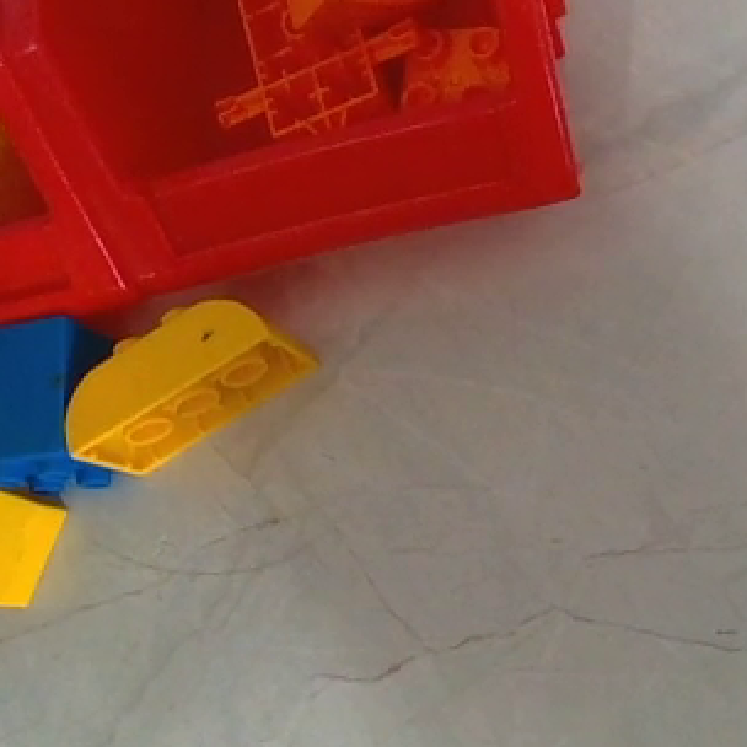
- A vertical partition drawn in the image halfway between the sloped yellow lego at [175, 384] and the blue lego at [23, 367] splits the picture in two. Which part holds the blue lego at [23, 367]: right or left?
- Left
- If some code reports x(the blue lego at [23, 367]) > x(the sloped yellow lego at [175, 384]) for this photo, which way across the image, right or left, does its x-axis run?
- Left
